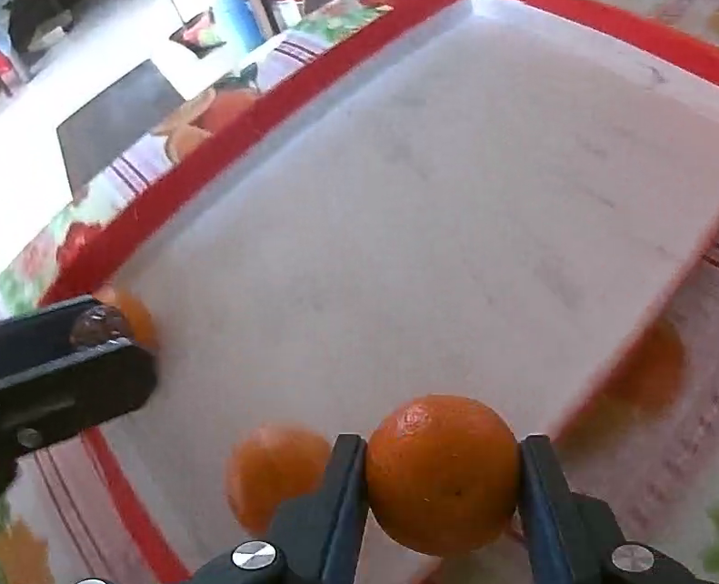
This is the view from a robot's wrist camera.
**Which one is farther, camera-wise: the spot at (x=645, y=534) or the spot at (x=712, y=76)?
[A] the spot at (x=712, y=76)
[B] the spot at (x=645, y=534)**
A

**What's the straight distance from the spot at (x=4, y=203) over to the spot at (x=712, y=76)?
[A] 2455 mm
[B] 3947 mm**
A

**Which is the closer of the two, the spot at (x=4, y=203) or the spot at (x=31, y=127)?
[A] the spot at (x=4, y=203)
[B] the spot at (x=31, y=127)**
A

